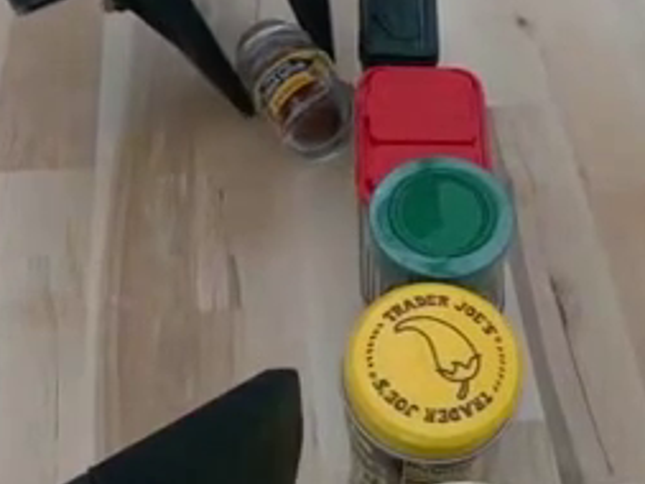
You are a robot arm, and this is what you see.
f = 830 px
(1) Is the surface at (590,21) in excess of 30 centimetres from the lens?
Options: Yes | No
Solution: Yes
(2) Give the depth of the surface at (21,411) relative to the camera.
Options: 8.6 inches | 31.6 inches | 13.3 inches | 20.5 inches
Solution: 13.3 inches
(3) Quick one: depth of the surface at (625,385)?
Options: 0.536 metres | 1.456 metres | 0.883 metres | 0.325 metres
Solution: 0.325 metres
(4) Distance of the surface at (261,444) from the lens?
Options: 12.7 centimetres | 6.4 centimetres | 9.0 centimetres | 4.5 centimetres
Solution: 9.0 centimetres
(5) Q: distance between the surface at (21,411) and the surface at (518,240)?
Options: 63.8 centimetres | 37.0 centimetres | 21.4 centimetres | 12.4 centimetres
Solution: 21.4 centimetres
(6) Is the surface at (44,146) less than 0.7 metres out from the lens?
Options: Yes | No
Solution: Yes
